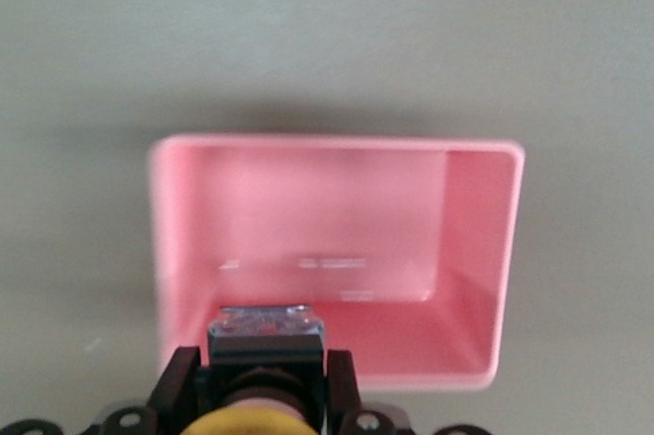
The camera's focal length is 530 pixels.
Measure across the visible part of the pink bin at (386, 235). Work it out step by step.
True span ~ 14.5 cm
Opposite edges: (156, 256), (507, 267)
Span in pixels = sqrt((507 - 156)**2 + (267 - 256)**2) = 351 px
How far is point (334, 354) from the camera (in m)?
0.150
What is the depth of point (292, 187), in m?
0.276
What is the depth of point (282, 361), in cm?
14.6
